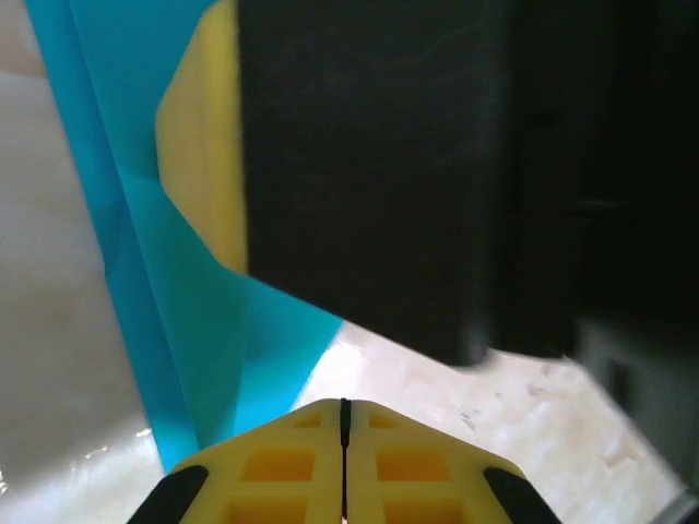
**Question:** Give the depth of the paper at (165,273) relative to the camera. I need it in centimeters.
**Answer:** About 9.7cm.

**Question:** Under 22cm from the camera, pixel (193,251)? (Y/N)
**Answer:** Y

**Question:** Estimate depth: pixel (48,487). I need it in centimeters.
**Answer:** Estimated at 9.3cm.

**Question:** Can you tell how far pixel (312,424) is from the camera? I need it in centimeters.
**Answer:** I'd estimate 8.1cm.

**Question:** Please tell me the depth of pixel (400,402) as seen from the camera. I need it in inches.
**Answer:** I'd estimate 5.5in.

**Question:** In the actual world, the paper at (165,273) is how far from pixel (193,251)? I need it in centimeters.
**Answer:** 0.8cm

